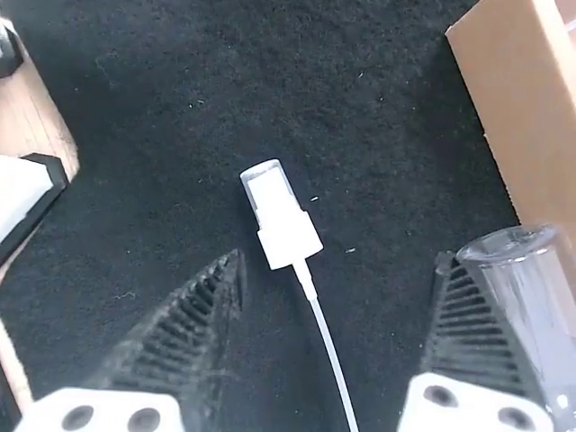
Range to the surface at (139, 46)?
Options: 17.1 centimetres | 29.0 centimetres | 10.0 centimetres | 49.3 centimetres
17.1 centimetres
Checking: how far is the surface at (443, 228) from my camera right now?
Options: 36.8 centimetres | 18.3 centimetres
18.3 centimetres
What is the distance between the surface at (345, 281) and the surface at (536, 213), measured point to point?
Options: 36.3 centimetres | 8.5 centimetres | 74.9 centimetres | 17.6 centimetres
8.5 centimetres
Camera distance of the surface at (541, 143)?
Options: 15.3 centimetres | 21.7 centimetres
15.3 centimetres
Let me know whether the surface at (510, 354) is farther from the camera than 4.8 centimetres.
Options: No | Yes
Yes
